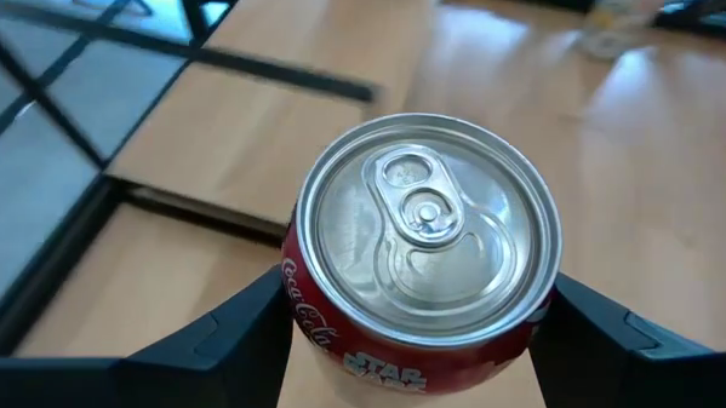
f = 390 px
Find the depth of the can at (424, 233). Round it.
8 cm
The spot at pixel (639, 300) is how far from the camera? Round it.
30 cm
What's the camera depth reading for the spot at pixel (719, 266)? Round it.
32 cm
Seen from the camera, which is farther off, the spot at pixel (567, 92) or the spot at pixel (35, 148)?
the spot at pixel (35, 148)
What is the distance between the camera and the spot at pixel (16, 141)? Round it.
136 cm
